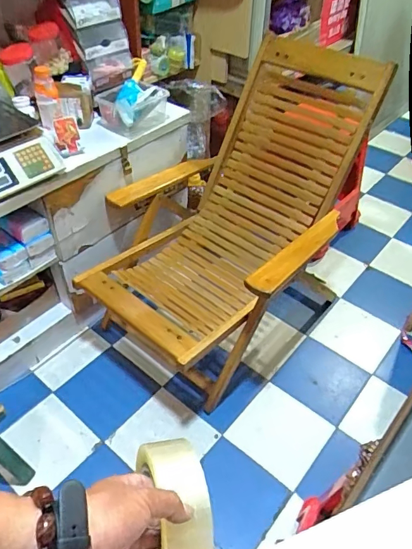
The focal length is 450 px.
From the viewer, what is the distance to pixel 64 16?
1.235 meters

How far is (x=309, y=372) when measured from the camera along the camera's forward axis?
149.4 centimetres

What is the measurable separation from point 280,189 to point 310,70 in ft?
1.260

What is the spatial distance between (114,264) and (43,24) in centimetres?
69.7

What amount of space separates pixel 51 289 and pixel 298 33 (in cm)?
134.5

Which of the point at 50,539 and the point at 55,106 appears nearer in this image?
the point at 50,539

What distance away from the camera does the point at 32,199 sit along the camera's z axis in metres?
1.133

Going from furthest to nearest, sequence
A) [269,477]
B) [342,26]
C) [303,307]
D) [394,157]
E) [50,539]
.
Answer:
[394,157]
[342,26]
[303,307]
[269,477]
[50,539]

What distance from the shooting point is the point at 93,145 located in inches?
49.63

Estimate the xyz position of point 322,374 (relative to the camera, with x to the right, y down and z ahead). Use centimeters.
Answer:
(38.6, 33.1, 149.5)

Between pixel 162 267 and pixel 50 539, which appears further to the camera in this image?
pixel 162 267

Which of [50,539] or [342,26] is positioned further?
[342,26]

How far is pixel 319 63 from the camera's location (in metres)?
1.445

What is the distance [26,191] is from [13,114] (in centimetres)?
26.7

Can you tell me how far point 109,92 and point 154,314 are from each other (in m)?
0.679

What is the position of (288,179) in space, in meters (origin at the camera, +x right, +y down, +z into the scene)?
(0.281, -0.321, 1.521)

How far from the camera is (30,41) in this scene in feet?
4.059

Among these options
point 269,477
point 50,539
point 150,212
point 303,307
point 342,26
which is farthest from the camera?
point 342,26

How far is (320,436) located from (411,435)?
2.834ft

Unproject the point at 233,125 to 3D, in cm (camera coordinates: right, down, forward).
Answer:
(9.3, -50.0, 149.8)

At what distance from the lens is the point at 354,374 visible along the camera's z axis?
1.501m

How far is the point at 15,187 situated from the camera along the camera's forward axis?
1.070 meters

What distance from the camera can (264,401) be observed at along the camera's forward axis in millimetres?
1413
